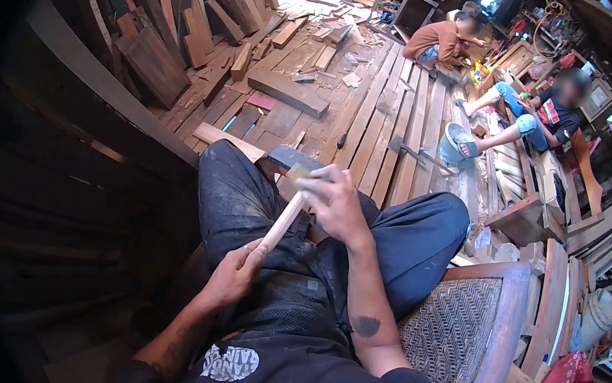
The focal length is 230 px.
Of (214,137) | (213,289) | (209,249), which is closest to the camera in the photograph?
(213,289)

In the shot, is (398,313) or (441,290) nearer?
(441,290)

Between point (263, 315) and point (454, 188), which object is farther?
point (454, 188)

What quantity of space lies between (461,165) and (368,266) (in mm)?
1590

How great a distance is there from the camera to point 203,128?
124.6 centimetres

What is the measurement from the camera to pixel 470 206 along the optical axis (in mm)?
1195

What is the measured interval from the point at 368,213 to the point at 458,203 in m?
0.20

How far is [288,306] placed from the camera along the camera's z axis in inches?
12.68

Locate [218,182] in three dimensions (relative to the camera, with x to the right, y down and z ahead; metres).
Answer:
(-0.210, -0.023, 0.519)

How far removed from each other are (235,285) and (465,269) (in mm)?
423

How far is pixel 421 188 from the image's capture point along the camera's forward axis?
1.20 meters

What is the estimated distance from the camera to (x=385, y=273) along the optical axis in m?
0.40

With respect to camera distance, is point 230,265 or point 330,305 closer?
point 230,265

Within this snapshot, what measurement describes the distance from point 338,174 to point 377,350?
0.33 meters

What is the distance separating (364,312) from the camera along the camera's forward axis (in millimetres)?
347

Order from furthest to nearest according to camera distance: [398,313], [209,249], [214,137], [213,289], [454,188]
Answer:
[454,188] → [214,137] → [209,249] → [398,313] → [213,289]

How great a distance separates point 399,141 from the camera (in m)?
1.24

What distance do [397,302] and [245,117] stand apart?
1290mm

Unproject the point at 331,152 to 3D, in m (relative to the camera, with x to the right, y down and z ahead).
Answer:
(0.130, -0.202, 1.150)

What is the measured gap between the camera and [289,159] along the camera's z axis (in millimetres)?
512

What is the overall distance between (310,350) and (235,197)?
367mm

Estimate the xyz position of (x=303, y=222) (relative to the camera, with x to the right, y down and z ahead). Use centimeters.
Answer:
(-0.7, 8.4, 61.1)

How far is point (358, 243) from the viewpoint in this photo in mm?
348
